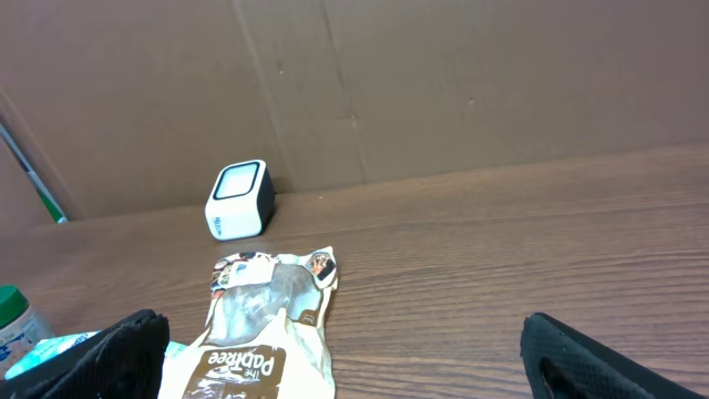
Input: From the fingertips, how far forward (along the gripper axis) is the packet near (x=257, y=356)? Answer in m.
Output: 0.137 m
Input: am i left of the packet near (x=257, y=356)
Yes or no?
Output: No
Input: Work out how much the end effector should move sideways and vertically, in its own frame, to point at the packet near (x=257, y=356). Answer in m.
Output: Left by 0.076 m, down by 0.164 m
